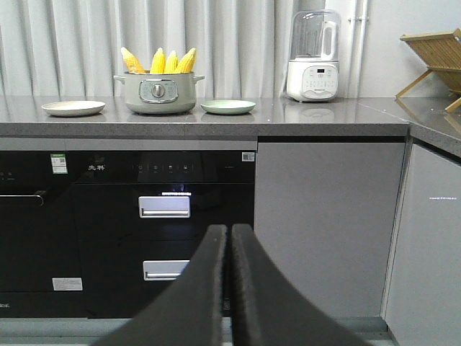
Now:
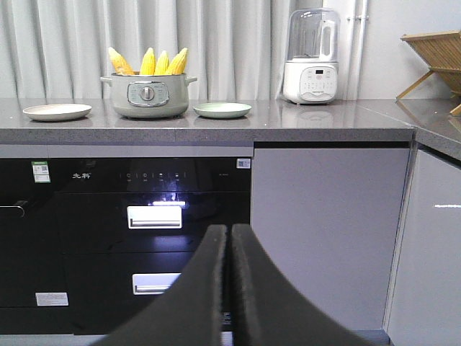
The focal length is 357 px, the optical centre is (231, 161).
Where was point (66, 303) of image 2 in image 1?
[81, 288]
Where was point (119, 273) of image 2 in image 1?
[131, 260]
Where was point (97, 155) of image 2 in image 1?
[111, 148]
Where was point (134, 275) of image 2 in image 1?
[144, 262]
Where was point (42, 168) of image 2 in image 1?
[60, 160]
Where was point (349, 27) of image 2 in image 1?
[350, 28]
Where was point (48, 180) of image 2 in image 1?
[65, 171]
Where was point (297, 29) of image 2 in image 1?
[300, 29]
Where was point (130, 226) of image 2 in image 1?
[141, 215]
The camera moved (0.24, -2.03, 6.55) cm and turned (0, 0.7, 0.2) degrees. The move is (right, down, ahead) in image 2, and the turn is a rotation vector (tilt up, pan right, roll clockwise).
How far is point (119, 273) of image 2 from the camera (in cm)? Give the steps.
In image 1: (131, 260)
Lens distortion: small
With the camera's turn undone = (131, 260) rotated by (0, -0.7, -0.2) degrees = (127, 261)
Shift in y = 261 - 273 = -12 px
Pixels from centre = 261 - 161 = 100 px
Depth = (focal length * move down - pixels from centre * move ahead) / shift = (357 * (-2.03) - 100 * 6.55) / (-12) = (-724.71 - 655) / (-12) = -1379.71 / (-12) = 115.0 cm
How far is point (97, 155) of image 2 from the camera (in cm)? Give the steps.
In image 1: (111, 148)
Lens distortion: small
With the camera's turn undone = (111, 148) rotated by (0, -0.7, -0.2) degrees = (106, 148)
Shift in x = 106 - 97 = 9 px, too small to triangulate
Depth ~ 102.5 cm
